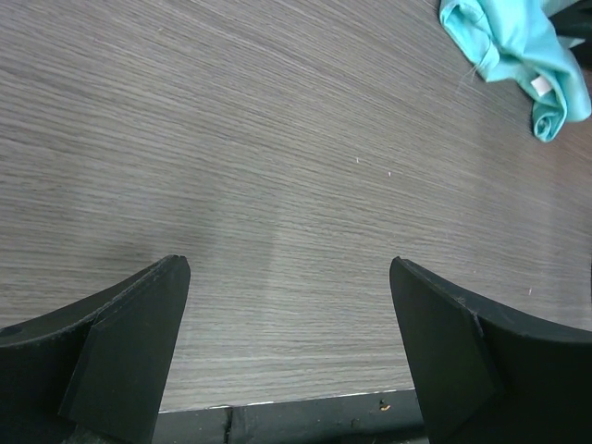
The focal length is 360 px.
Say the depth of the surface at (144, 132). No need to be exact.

8 inches

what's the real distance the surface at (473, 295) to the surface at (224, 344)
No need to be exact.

6 inches

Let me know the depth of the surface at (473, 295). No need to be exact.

4 inches

